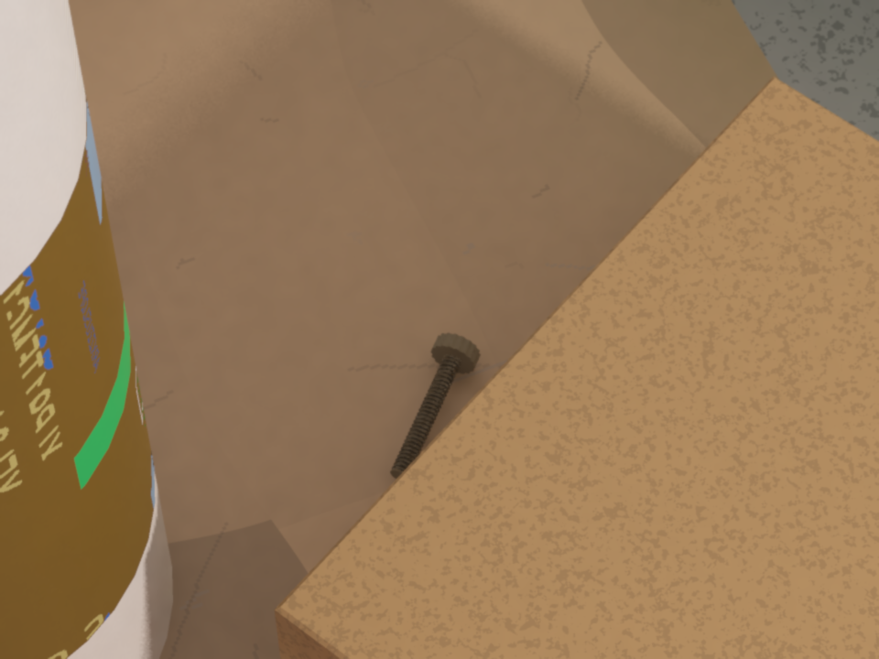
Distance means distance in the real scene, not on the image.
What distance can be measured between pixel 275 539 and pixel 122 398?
0.094m

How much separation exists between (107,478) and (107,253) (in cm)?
4.8

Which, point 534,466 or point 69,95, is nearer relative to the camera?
point 69,95

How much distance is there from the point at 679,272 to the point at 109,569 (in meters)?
0.121

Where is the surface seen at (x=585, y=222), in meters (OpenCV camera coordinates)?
(0.031, -0.022, 0.635)

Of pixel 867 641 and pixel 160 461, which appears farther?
pixel 160 461

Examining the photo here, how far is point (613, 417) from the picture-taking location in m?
0.550

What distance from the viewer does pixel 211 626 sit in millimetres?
585

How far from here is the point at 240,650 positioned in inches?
22.93

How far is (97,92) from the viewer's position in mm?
654

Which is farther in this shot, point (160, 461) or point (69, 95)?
point (160, 461)

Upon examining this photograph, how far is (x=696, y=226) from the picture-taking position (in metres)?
0.572

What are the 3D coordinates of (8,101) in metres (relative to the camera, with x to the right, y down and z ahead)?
(-0.059, -0.031, 0.415)

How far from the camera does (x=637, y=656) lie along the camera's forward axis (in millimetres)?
524

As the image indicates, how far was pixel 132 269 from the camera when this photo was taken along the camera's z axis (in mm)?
629

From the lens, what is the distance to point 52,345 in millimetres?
465

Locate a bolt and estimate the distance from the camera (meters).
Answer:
(450,362), 0.609 meters

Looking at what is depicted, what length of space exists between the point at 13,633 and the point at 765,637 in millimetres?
130
